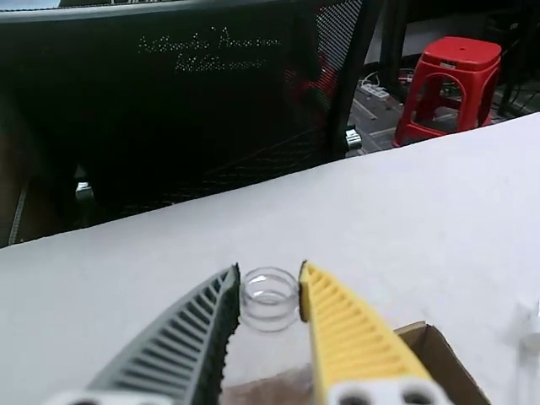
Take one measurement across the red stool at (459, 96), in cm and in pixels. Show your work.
Real size ≈ 36.8 cm
Endpoints: (410, 88), (490, 102)
Apparent size = sqrt((490 - 410)^2 + (102 - 88)^2) = 81 px
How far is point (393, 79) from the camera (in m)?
2.15
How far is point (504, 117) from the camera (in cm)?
188.4
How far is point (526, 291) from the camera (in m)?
0.33
